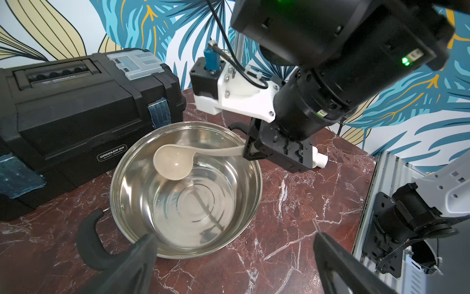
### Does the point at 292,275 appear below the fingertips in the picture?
Yes.

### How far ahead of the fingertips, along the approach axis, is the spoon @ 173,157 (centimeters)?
Around 26.4 centimeters.

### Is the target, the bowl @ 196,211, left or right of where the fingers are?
Left.

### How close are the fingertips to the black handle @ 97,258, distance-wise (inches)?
Around 8.3 inches.

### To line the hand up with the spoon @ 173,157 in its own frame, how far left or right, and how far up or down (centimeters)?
13.9 centimeters to the left; 10.4 centimeters down.

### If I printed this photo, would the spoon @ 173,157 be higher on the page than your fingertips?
Yes.

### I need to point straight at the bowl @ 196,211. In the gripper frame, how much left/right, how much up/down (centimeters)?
8.6 centimeters to the left; 20.6 centimeters down.

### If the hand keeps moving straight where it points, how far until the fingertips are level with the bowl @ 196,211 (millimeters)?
Around 209 millimeters.

